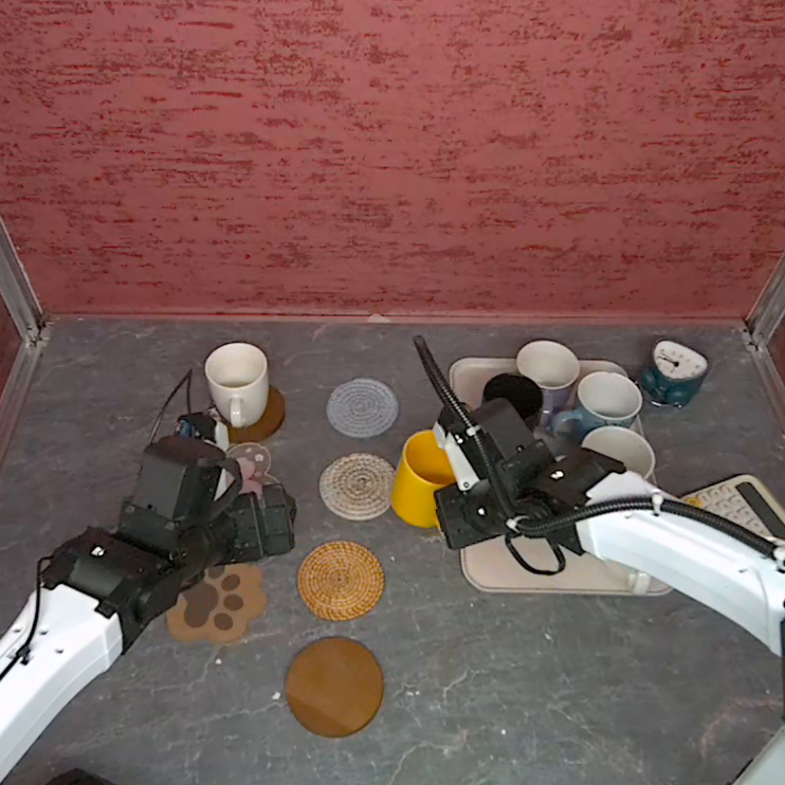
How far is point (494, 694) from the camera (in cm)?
86.9
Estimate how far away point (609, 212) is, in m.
1.101
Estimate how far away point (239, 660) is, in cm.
89.6
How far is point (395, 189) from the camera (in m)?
1.068
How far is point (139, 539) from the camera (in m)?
0.615
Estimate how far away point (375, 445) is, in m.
1.096
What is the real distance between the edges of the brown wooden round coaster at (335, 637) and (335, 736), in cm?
10.6
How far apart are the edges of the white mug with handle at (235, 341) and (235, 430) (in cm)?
12.9
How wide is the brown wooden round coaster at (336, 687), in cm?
11.3
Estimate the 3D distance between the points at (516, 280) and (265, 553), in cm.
66.7
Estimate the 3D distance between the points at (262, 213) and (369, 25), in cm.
31.0
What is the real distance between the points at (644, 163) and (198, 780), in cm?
94.1
